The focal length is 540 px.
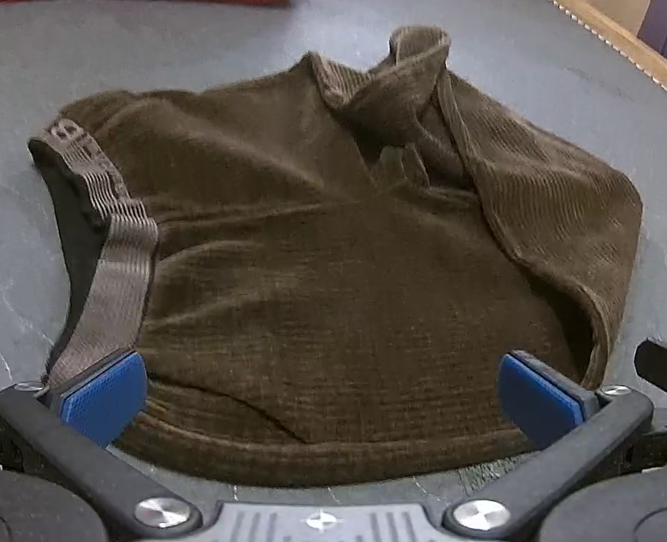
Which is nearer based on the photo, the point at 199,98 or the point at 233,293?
the point at 233,293

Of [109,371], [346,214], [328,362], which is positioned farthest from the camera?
[346,214]

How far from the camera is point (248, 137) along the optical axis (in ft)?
1.696

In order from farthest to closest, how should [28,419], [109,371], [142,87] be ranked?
[142,87] > [109,371] > [28,419]

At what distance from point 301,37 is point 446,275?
513mm

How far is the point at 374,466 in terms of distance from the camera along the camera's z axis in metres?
0.308

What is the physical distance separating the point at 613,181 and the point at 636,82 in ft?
2.157

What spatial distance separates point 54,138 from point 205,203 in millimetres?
151

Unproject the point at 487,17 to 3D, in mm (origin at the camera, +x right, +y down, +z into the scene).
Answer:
(346, -560, 1081)

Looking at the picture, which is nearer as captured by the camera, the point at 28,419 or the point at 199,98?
the point at 28,419

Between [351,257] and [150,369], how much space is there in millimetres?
180

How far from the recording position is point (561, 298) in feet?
1.389

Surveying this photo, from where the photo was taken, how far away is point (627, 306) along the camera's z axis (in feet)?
1.543

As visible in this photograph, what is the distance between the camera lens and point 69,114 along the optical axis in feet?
1.441

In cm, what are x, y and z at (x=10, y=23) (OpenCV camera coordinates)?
(-48.9, -36.2, 64.9)

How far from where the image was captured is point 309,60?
0.632 meters

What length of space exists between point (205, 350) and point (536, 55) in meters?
0.919

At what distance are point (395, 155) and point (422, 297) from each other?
15.7 centimetres

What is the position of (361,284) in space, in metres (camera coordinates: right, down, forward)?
(0.021, 0.010, 0.405)

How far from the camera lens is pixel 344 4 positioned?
932 millimetres

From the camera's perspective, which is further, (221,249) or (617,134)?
(617,134)

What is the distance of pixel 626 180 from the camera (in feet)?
1.879

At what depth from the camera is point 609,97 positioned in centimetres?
88.8
